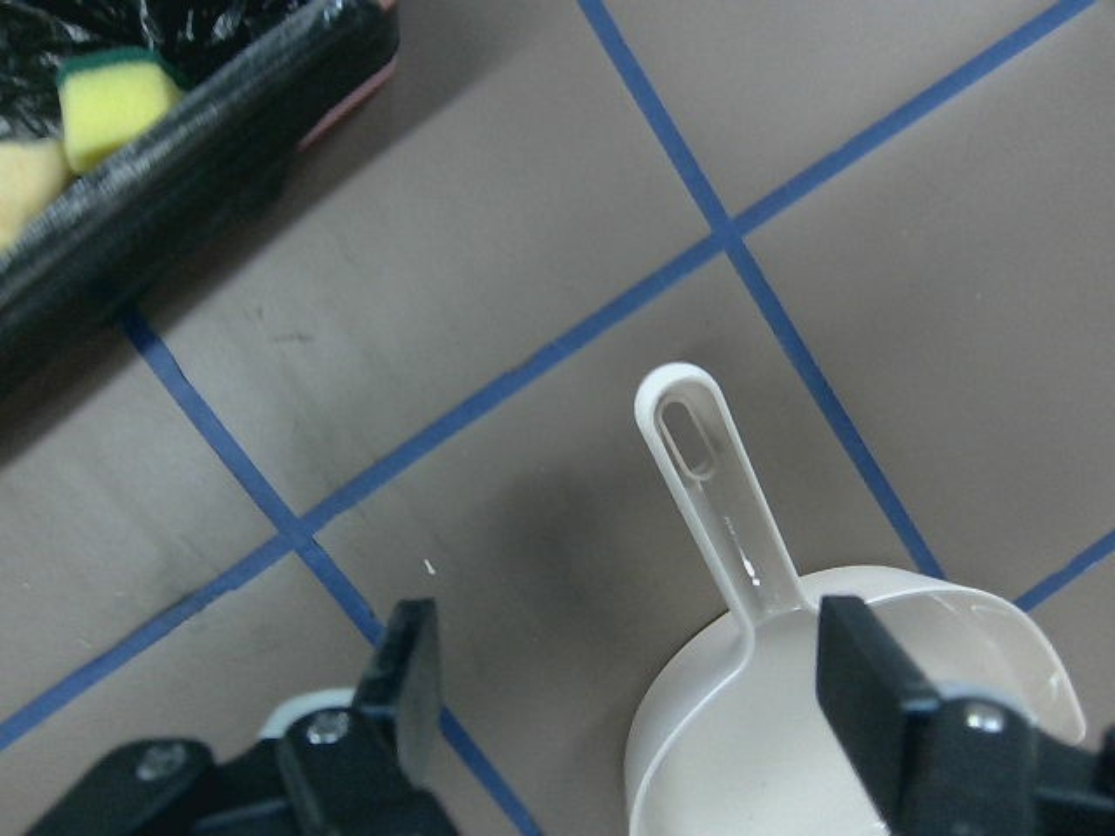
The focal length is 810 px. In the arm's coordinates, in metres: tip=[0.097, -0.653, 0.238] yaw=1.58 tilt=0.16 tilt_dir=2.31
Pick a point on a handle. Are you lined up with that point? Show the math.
Handle: pixel (708, 471)
Where the gripper would land: (550, 453)
Offset right in the image: about 0.075 m
Offset up in the image: about -0.011 m
Image right, in the arm's axes = (cos(yaw), sin(yaw)) = (cos(1.58), sin(1.58)) = (-0.009, 1.000)
Image up, in the arm's axes = (-sin(yaw), cos(yaw)) = (-1.000, -0.009)
Move = offset right * image right + offset up * image up = 0.075 * (-0.009, 1.000) + (-0.011) * (-1.000, -0.009) = (0.010, 0.075) m
New position = tip + move = (0.097, -0.653) + (0.010, 0.075) = (0.107, -0.578) m
Distance to move = sqrt(0.010^2 + 0.075^2) = 0.076 m
Lined up (within 0.02 m)? 0.076 >= 0.02, so no
